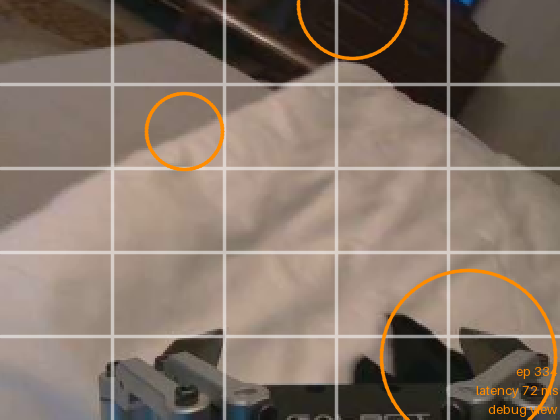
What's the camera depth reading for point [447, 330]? 549 millimeters
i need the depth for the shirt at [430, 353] 452 millimeters
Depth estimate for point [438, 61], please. 2846 millimeters
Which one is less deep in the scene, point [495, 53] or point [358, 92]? Point [358, 92]
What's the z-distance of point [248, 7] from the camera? 2962 millimeters
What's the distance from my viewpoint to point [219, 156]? 598 millimeters
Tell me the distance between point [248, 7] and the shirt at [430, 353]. 2832 millimeters
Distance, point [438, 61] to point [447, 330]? 2587 millimeters
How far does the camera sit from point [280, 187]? 617 millimeters
